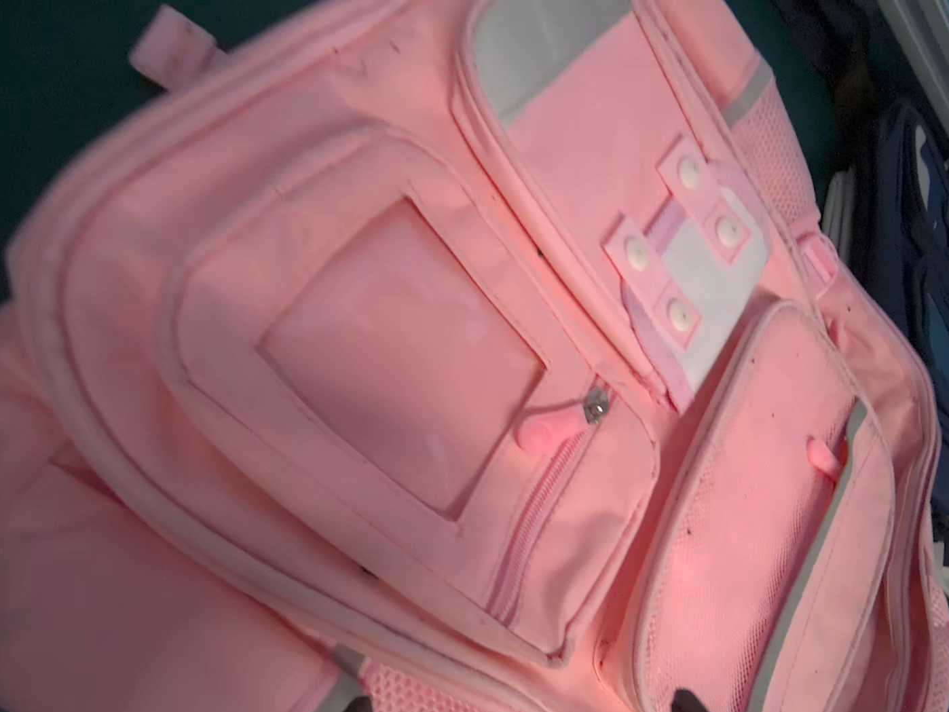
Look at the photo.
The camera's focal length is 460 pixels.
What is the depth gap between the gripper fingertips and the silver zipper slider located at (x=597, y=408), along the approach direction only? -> 90 millimeters
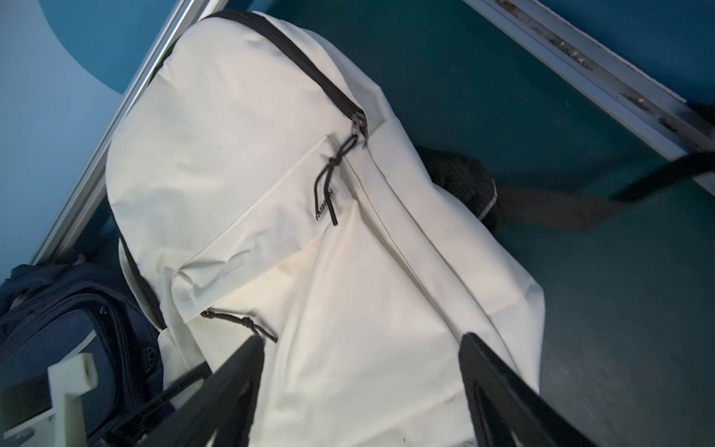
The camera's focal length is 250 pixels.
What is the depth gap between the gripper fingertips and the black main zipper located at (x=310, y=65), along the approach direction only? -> 181 millimeters
